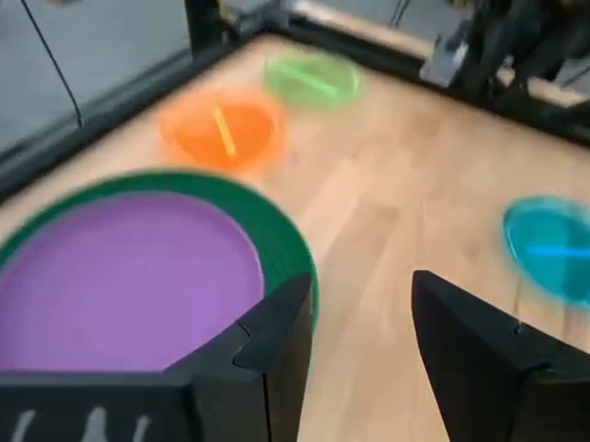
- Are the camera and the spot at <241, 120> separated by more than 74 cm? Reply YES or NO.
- NO
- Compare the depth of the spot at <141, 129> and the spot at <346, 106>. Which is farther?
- the spot at <346, 106>
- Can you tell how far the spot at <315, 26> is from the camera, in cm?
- approx. 72.1 cm
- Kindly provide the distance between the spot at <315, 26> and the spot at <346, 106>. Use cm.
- approx. 23.2 cm
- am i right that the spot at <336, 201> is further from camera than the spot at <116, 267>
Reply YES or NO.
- YES
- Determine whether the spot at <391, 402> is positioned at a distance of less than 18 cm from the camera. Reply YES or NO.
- NO
